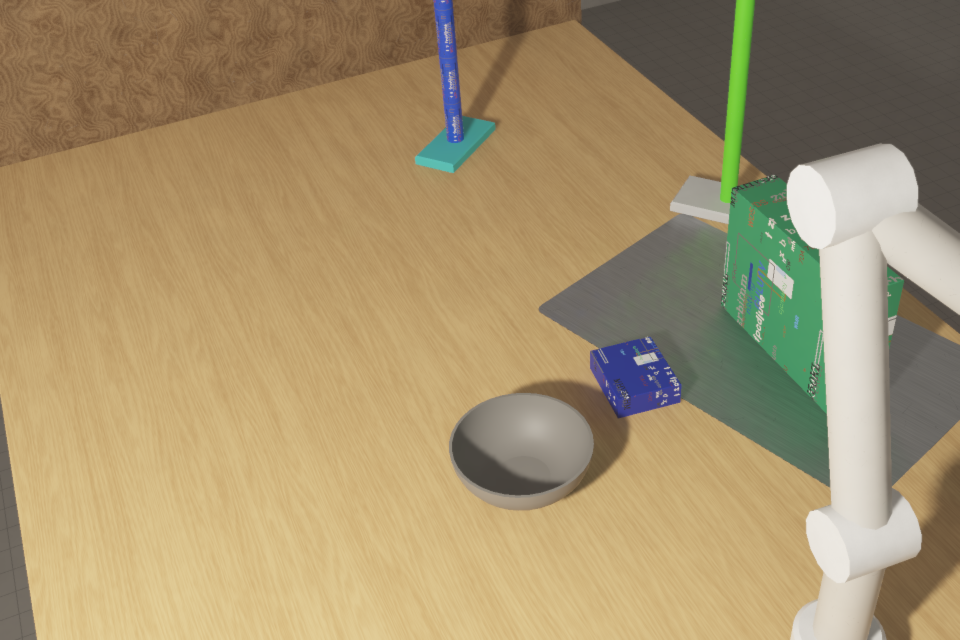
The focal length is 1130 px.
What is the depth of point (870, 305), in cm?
74.9
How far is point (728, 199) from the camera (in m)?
1.434
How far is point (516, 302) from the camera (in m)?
1.335
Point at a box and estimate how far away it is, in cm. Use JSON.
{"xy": [635, 377], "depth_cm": 118.2}
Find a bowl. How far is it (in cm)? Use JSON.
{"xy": [521, 450], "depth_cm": 114.4}
